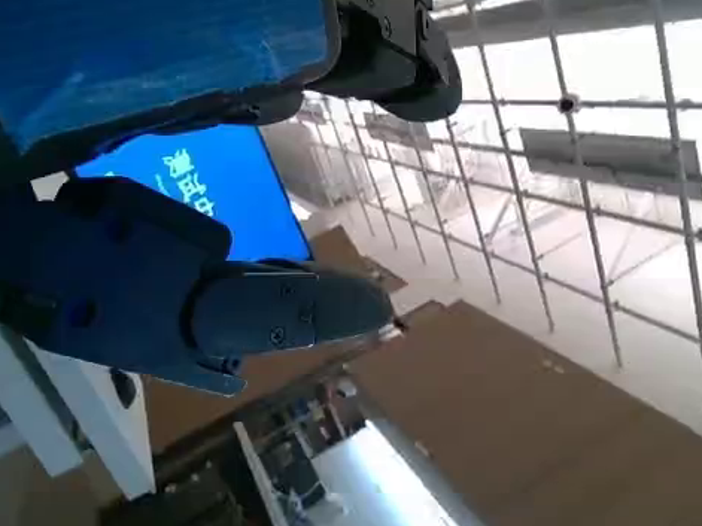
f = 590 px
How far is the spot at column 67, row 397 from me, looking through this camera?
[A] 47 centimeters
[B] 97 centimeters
[B] 97 centimeters
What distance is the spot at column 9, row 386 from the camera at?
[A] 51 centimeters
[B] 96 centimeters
[B] 96 centimeters
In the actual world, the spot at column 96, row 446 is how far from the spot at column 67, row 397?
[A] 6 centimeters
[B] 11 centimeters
[B] 11 centimeters
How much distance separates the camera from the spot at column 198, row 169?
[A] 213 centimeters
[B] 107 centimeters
[B] 107 centimeters
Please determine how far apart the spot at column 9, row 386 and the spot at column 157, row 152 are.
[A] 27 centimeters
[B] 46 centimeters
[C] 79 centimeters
[B] 46 centimeters
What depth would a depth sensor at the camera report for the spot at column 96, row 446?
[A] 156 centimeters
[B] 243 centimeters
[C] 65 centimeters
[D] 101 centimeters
[D] 101 centimeters
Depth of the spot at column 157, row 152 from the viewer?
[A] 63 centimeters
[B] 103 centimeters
[B] 103 centimeters
